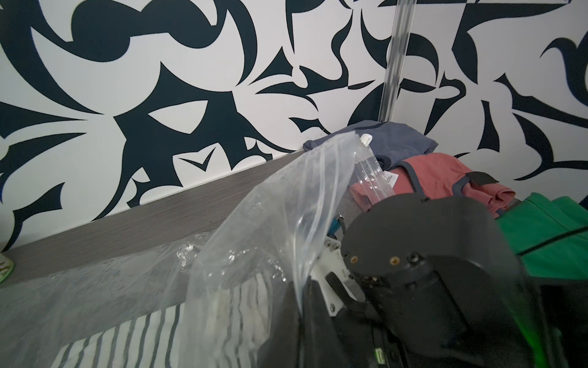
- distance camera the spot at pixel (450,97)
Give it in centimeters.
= 56.0
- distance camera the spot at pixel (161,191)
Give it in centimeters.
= 49.6
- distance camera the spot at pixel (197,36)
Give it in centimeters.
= 39.5
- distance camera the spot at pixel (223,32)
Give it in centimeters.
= 41.2
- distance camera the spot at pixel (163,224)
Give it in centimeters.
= 42.3
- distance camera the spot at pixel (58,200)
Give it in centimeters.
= 41.4
